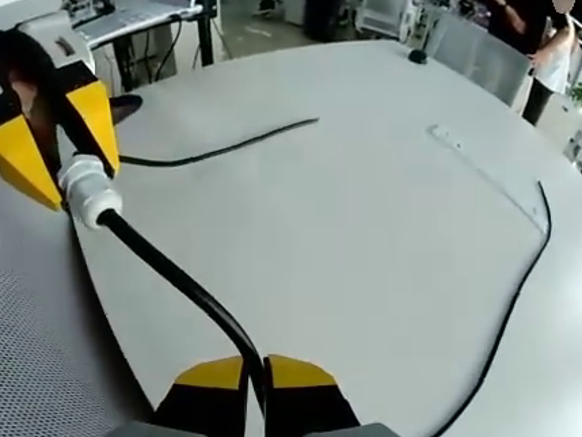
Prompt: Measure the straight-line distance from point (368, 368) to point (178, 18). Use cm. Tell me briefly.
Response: Around 63 centimetres, point to point.

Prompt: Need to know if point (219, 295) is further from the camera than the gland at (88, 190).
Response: yes

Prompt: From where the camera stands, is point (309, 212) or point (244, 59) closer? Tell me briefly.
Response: Looks like point (309, 212).

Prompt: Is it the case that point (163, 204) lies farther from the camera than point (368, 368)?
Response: yes

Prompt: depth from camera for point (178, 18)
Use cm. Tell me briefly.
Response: I'd estimate 43 centimetres.

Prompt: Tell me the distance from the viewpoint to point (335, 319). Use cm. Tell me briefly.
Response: I'd estimate 25 centimetres.

